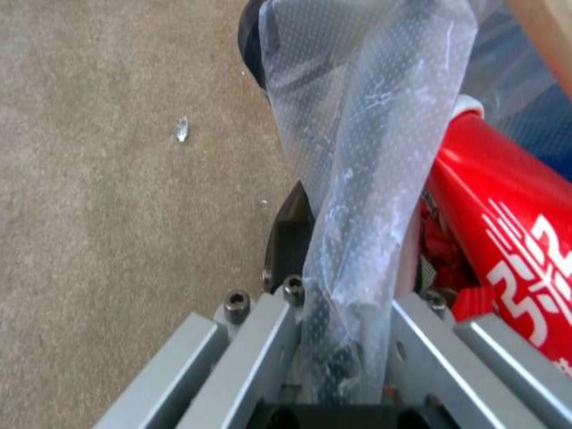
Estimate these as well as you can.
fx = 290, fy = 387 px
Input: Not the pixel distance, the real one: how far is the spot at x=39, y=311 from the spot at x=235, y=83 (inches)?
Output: 15.9 inches
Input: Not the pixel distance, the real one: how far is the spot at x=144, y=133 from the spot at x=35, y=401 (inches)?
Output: 12.4 inches
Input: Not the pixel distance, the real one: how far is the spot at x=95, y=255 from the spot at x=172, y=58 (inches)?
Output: 12.2 inches
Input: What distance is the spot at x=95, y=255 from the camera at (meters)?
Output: 0.412 meters
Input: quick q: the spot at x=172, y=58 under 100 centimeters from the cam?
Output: yes
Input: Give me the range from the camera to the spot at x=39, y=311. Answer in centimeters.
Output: 38.0 centimeters
